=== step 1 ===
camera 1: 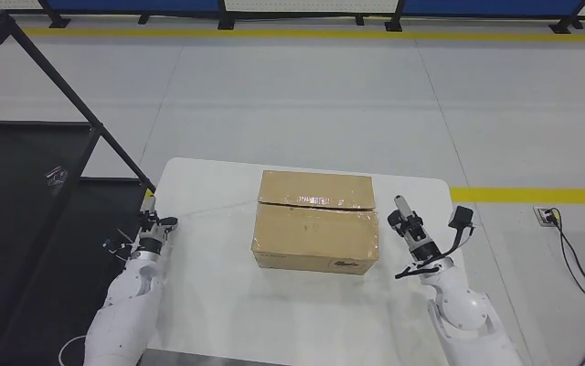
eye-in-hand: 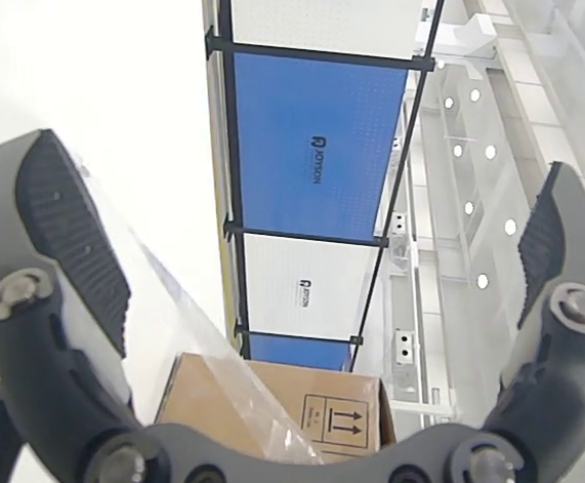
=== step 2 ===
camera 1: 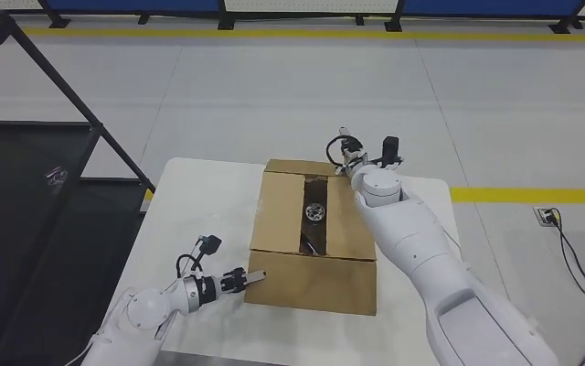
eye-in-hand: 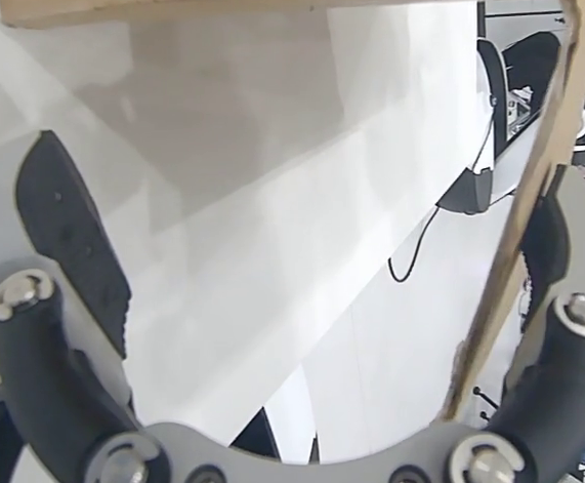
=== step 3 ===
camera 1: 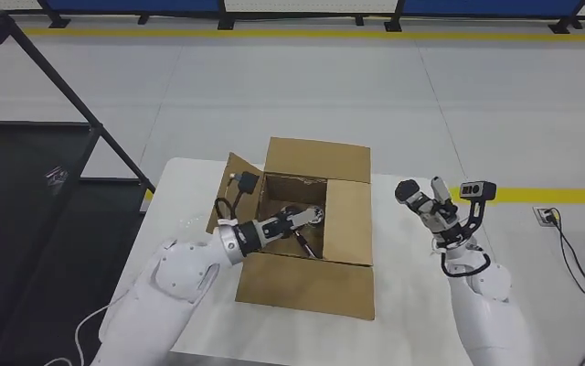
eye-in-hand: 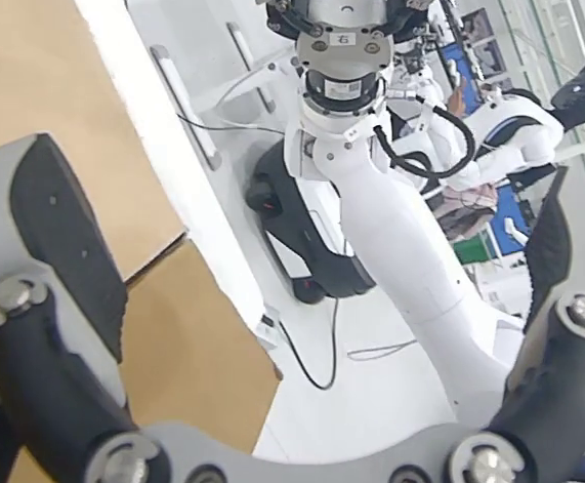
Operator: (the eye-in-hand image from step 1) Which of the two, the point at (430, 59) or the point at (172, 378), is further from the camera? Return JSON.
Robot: {"value": "point at (430, 59)"}
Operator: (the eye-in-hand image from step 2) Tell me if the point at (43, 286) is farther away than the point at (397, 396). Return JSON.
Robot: {"value": false}
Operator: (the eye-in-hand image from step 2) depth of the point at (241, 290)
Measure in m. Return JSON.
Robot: {"value_m": 0.28}
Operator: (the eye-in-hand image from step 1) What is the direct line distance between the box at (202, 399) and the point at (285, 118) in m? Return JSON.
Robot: {"value_m": 2.48}
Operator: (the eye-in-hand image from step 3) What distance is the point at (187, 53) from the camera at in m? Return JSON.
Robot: {"value_m": 1.80}
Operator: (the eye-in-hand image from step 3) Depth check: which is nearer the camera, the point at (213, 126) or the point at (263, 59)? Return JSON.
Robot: {"value": "point at (213, 126)"}
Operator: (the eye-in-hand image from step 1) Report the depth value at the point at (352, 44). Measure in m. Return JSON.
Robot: {"value_m": 2.33}
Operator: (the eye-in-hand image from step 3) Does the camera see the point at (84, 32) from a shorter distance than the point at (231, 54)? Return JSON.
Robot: {"value": true}
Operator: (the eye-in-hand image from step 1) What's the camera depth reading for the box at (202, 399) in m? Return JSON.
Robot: {"value_m": 0.39}
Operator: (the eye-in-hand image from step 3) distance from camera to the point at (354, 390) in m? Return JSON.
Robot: {"value_m": 2.51}
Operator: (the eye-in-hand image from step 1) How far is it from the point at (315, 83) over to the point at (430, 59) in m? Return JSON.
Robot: {"value_m": 0.61}
